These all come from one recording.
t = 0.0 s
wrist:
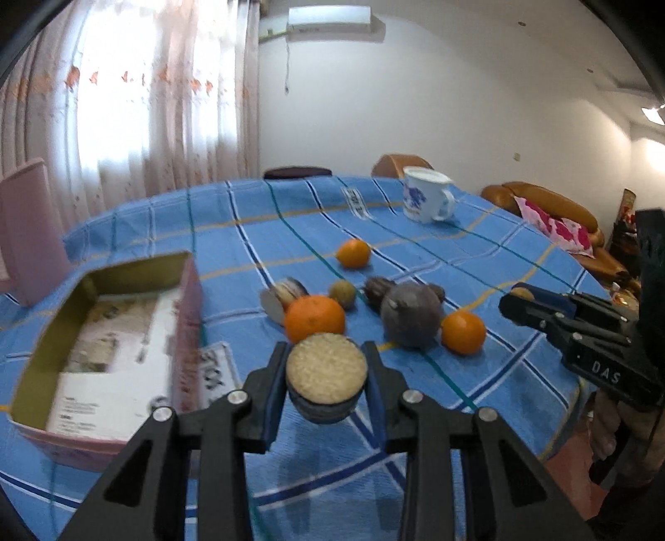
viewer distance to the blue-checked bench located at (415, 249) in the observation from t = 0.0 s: 0.343 m.
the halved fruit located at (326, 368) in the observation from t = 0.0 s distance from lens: 0.095 m.
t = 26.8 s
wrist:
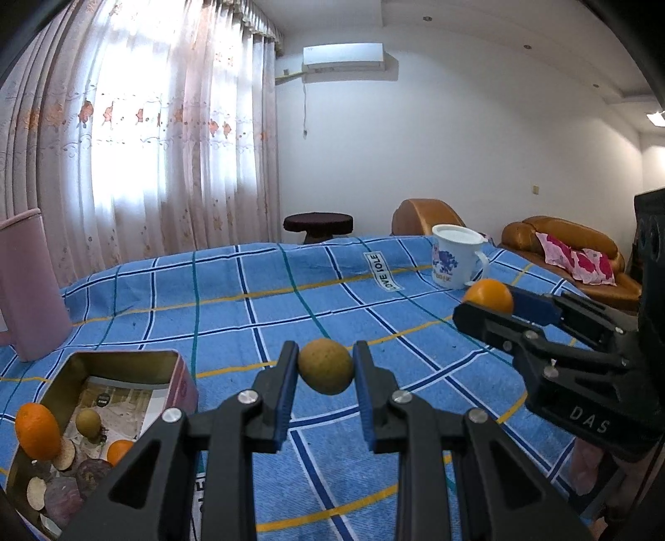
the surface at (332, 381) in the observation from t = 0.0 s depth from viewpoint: 0.092 m.
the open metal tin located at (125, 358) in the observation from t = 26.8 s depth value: 0.177 m.
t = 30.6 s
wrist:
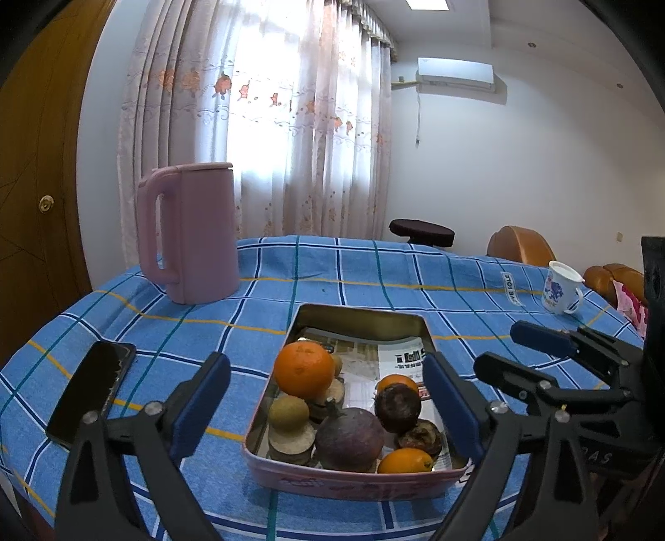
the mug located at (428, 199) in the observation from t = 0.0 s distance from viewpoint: 0.441 m.
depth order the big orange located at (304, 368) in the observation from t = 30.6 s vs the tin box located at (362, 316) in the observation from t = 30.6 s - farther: The tin box.
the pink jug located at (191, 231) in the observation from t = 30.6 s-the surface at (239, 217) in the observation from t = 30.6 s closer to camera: The pink jug located at (191, 231) in the observation from t = 30.6 s.
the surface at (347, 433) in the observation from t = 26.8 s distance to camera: 0.172 m.
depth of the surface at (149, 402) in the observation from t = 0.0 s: 0.133 m.
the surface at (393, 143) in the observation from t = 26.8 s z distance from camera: 2.137 m.
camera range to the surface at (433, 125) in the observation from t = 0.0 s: 2.014 m.
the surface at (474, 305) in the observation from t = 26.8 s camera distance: 0.122 m.
